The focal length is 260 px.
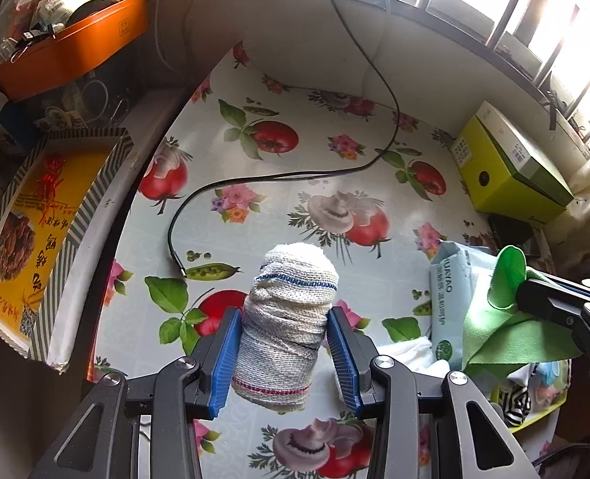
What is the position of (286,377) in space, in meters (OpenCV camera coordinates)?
(-0.003, 0.059, 0.098)

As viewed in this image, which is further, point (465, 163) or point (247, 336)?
point (465, 163)

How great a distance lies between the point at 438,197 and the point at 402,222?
0.097 meters

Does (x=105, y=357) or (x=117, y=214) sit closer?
(x=105, y=357)

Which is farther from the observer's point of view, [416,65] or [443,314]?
[416,65]

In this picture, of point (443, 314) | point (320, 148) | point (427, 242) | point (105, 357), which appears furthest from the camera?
point (320, 148)

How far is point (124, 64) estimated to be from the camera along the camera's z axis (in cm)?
27.5

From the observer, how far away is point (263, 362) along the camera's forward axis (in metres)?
0.100

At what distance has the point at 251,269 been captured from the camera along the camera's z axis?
25.0 centimetres

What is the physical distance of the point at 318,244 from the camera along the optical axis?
0.273 meters

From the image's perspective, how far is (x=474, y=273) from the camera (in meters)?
0.218

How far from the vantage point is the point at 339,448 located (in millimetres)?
182

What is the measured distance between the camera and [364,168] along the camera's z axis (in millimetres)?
339

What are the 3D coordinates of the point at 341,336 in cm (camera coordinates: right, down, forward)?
(1.9, 3.8, 9.5)

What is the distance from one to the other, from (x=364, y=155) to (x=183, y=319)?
0.318 metres

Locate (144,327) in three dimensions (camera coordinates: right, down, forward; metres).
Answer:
(-0.145, 0.084, 0.206)

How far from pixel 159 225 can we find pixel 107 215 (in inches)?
3.65

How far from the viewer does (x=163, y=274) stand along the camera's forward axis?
0.232 metres

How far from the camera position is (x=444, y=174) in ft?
1.227

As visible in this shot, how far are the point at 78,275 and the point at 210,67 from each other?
0.390 meters

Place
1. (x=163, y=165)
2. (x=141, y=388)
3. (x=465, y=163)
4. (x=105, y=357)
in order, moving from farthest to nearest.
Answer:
(x=465, y=163), (x=163, y=165), (x=105, y=357), (x=141, y=388)

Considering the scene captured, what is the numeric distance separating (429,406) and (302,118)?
1.285ft

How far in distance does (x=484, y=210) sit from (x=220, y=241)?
0.416m
